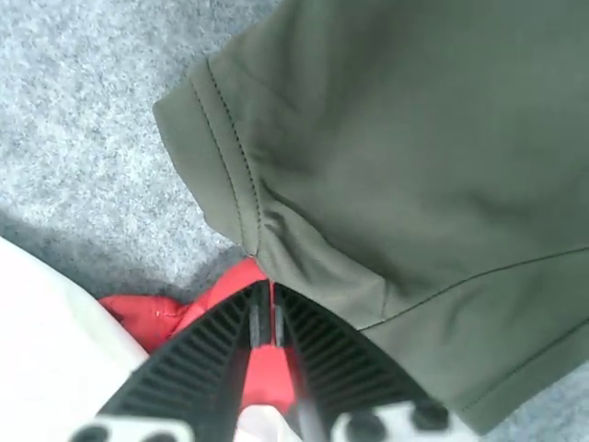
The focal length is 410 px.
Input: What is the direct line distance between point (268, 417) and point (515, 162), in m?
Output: 0.151 m
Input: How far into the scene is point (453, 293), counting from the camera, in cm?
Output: 18.6 cm
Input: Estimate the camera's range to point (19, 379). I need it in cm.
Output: 16.8 cm
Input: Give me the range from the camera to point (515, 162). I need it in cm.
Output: 17.0 cm
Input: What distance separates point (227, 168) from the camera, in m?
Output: 0.152 m
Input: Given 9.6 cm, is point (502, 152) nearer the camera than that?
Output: No
